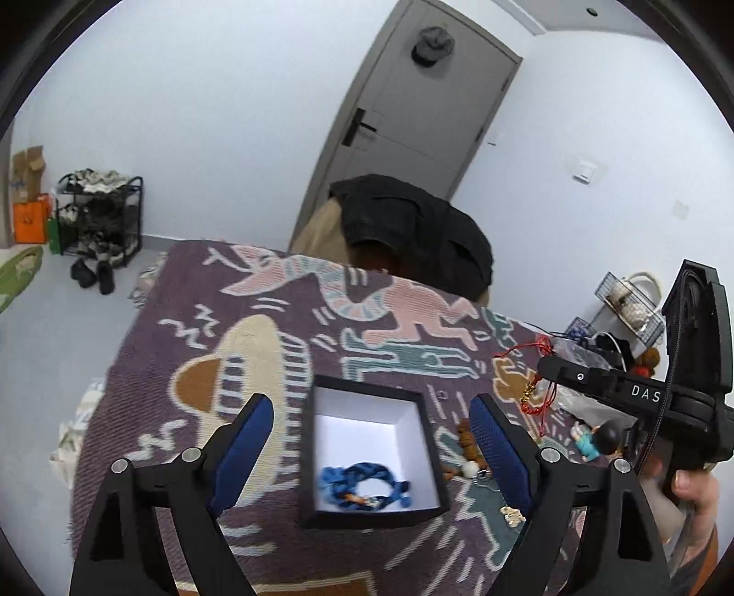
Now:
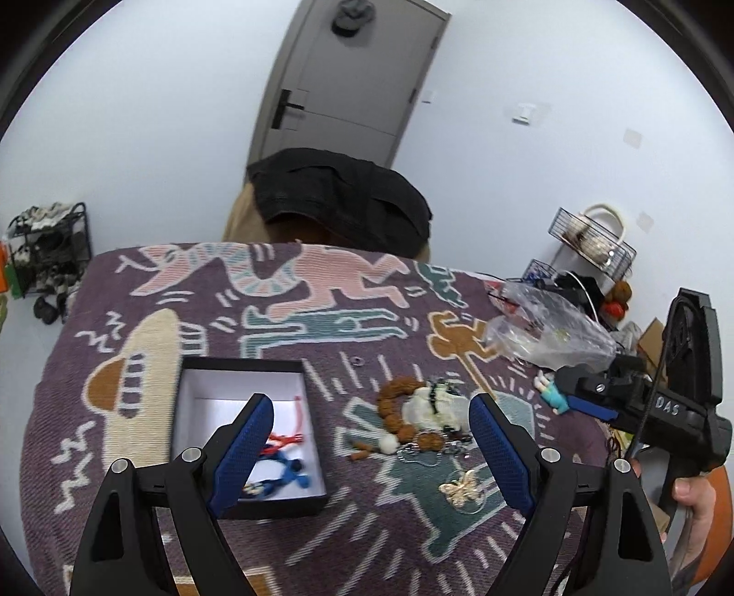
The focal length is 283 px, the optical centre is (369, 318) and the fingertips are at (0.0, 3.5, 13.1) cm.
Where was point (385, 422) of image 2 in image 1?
[465, 451]
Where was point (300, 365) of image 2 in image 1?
[416, 396]
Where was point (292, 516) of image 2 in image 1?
[393, 527]
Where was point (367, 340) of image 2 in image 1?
[447, 377]
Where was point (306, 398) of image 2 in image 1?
[421, 427]
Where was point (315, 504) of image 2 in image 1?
[420, 517]
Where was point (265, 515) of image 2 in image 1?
[370, 525]
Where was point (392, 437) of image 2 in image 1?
[473, 464]
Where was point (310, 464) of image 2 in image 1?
[419, 482]
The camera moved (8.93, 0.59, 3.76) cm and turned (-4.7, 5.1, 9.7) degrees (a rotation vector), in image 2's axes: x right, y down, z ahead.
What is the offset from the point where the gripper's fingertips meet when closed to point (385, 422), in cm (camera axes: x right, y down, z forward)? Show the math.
Same point in image 1: (465, 451)
Lens distortion: too large to triangulate
Depth ≈ 26.3 cm
Right of the camera ≈ 1.6 cm
Down from the camera ≈ 10.1 cm
Offset = (right, down, depth) - fingertips = (1.6, 10.1, 26.3) - (0.0, 3.5, 13.1) = (1.6, 6.6, 13.2) cm
Is that point where the fingertips would close? no
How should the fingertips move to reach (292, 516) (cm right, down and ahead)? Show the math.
Same point in image 1: (393, 527)
Lens distortion: too large to triangulate
Depth ≈ 16.6 cm
Right of the camera ≈ -5.6 cm
Down from the camera ≈ 14.6 cm
Offset = (right, down, depth) - fingertips = (-5.6, 14.6, 16.6) - (0.0, 3.5, 13.1) = (-5.6, 11.1, 3.5) cm
Is that point where the fingertips would close? no
